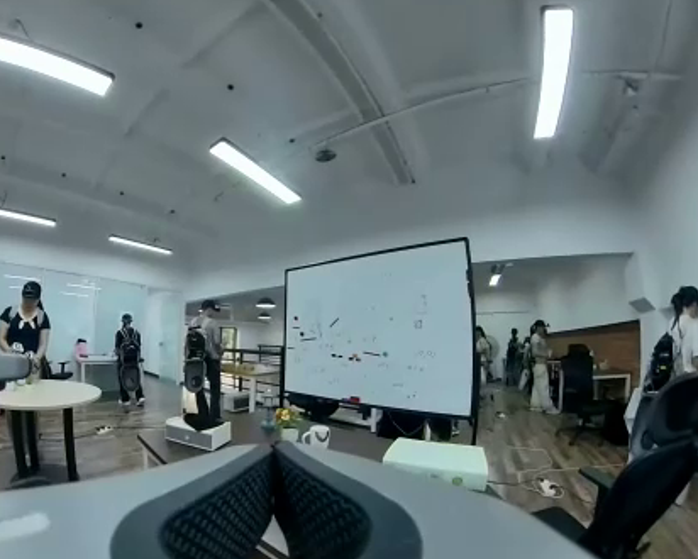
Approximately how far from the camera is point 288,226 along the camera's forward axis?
4372 millimetres

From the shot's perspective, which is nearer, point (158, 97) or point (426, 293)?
point (426, 293)

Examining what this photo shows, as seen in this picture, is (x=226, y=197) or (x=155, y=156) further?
(x=226, y=197)

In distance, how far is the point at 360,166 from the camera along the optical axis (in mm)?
3629

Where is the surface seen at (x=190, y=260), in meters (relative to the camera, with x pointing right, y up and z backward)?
(-3.818, 0.597, -5.531)

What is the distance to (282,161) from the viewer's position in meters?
2.665

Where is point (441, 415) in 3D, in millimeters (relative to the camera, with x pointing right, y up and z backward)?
(497, -663, -1206)

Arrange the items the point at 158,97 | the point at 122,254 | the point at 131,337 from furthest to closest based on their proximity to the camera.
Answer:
the point at 122,254, the point at 131,337, the point at 158,97

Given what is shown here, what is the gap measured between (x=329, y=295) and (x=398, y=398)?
74.6cm

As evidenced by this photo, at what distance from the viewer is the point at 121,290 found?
398.1cm

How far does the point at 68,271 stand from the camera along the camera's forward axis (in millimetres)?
3051

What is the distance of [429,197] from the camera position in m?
3.534

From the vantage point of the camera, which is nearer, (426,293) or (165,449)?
(165,449)

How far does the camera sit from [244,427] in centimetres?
102.8

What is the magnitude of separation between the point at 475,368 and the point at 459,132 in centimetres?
278.5

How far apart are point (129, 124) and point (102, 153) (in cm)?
83.6

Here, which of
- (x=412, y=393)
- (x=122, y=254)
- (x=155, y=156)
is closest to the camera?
(x=412, y=393)

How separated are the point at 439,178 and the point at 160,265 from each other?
5713 mm

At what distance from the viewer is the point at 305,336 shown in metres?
1.662

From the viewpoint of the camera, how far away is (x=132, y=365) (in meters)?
3.081

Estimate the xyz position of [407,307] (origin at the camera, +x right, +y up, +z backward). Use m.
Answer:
(0.318, -0.146, -1.421)

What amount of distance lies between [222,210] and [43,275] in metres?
3.743

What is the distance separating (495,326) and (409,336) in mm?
4154
